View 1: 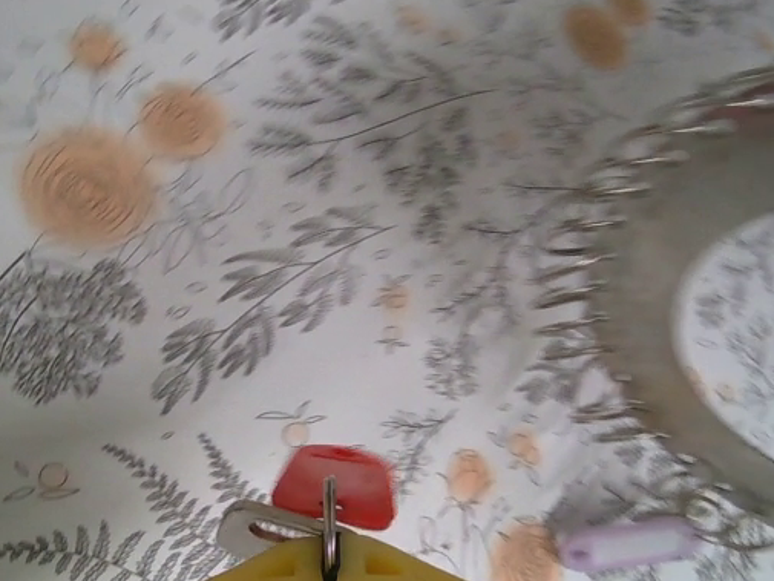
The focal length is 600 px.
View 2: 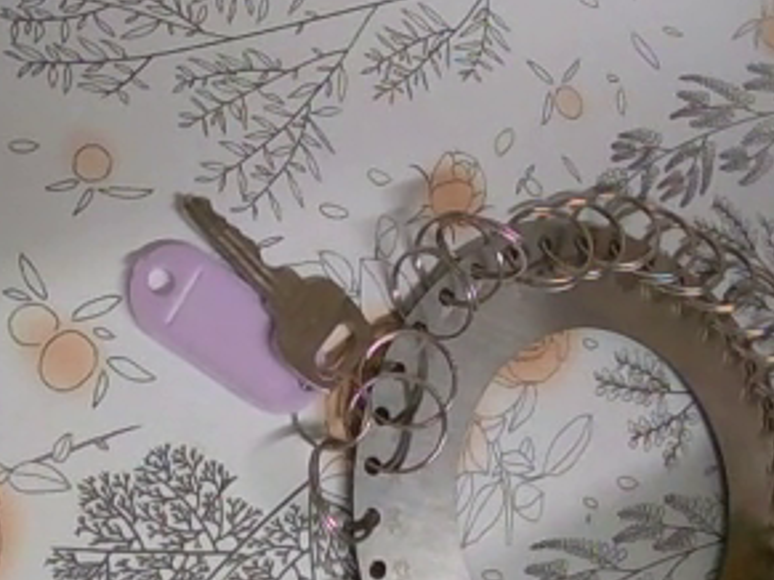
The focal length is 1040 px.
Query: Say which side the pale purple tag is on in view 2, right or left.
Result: Left.
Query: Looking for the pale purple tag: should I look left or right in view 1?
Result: Right.
